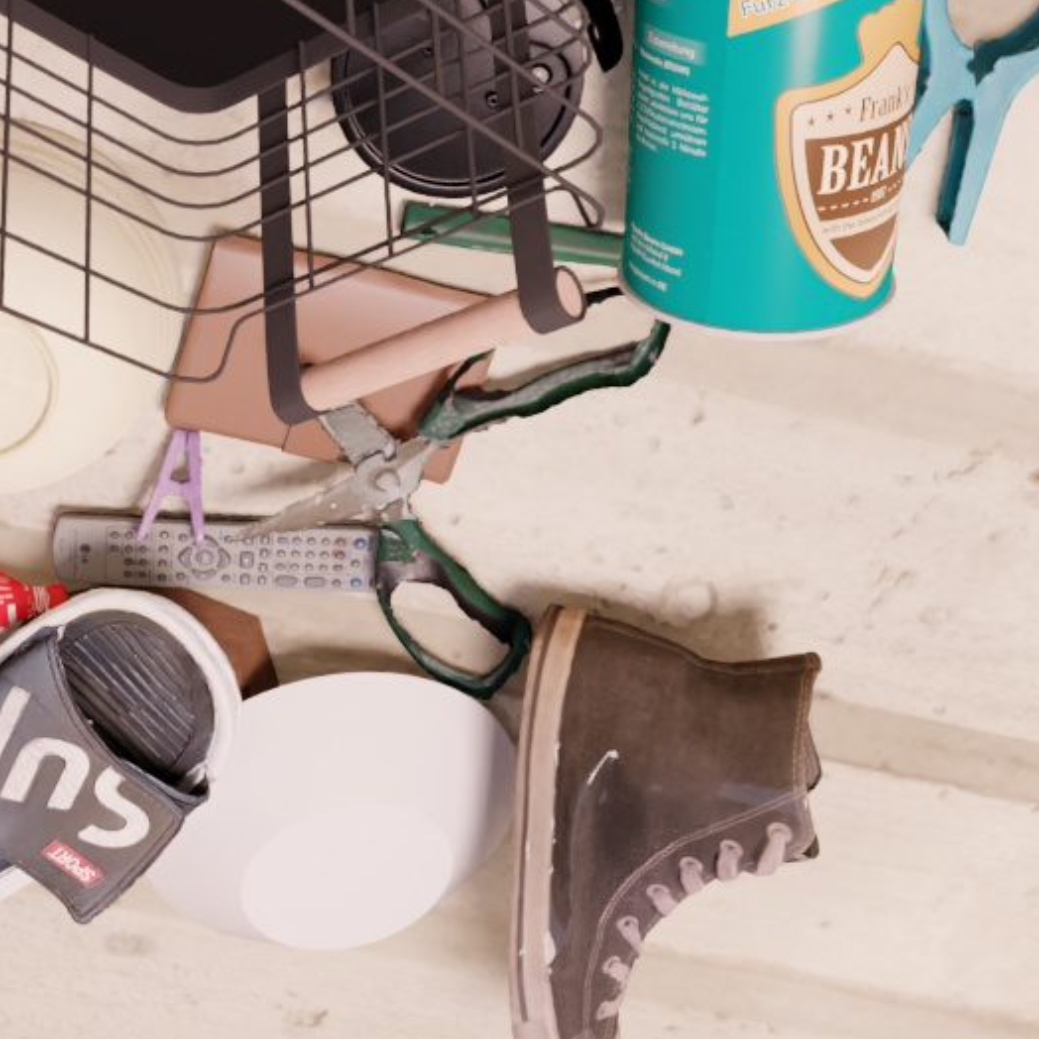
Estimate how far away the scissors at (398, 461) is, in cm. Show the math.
Edge pixels: (657, 319), (423, 671)
True size across the line of sight ≈ 17.2 cm
Size in pixels = √((657 - 423)² + (671 - 319)²) = 423 px
Focal length ≈ 1820 px
Depth = focal length × true size / size in pixels = 1820 × 17.2 / 423 = 74.0 cm
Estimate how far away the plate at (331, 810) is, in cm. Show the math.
Edge pixels: (183, 822), (509, 819)
True size across the line of sight ≈ 14.4 cm
Size in pixels = √((509 - 183)² + (822 - 819)²) = 326 px
Depth = focal length × true size / size in pixels = 1820 × 14.4 / 326 = 80.4 cm
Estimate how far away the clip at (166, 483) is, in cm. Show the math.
Edge pixels: (199, 432), (191, 540)
True size across the line of sight ≈ 4.4 cm
Size in pixels = √((199 - 191)² + (540 - 432)²) = 108 px
Depth = focal length × true size / size in pixels = 1820 × 4.4 / 108 = 74.1 cm
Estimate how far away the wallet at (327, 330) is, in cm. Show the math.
Edge pixels: (170, 382), (461, 449)
True size across the line of sight ≈ 11.9 cm
Size in pixels = √((461 - 170)² + (449 - 382)²) = 299 px
Depth = focal length × true size / size in pixels = 1820 × 11.9 / 299 = 72.4 cm
